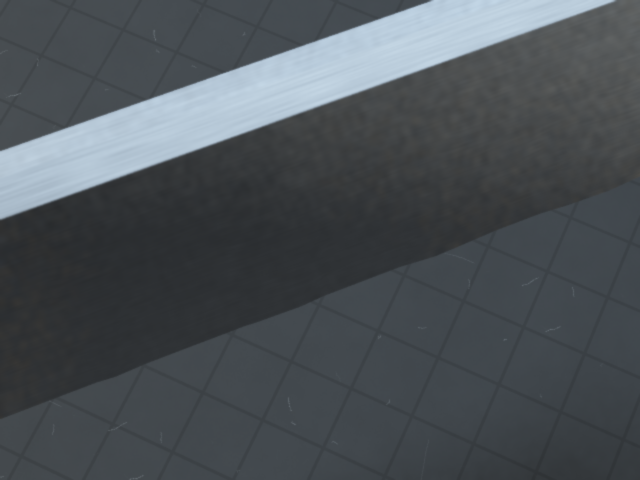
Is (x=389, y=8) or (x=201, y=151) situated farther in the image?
(x=389, y=8)

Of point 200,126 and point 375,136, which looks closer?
point 200,126

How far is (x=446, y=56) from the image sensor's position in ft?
1.11

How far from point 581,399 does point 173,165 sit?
1.271 feet

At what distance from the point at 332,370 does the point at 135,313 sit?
275mm

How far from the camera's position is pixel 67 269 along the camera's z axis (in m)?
0.36

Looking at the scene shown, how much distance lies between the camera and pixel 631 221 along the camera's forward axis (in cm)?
70.4

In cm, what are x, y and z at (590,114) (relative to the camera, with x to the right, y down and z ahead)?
(8.1, -3.8, 40.9)

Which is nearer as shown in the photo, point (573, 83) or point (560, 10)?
point (560, 10)

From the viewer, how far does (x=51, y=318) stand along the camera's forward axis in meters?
0.39

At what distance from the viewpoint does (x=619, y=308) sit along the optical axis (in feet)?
2.25

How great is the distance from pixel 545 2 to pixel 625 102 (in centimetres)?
7.8

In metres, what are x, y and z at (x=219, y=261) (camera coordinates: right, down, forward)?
(-0.030, 0.006, 0.400)

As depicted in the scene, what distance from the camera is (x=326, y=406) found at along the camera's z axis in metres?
0.67

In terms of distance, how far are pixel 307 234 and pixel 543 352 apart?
0.30 meters

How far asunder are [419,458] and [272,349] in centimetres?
9.0

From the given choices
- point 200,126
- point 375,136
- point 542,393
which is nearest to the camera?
point 200,126

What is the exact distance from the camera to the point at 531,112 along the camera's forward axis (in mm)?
390

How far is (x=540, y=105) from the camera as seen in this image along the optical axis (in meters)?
0.39

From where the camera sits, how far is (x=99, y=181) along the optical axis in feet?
1.07

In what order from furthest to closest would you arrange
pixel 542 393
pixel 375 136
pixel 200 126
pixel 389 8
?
1. pixel 389 8
2. pixel 542 393
3. pixel 375 136
4. pixel 200 126

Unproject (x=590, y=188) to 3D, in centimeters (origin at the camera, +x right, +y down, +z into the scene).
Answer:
(9.3, -1.8, 46.9)

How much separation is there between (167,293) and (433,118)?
99mm
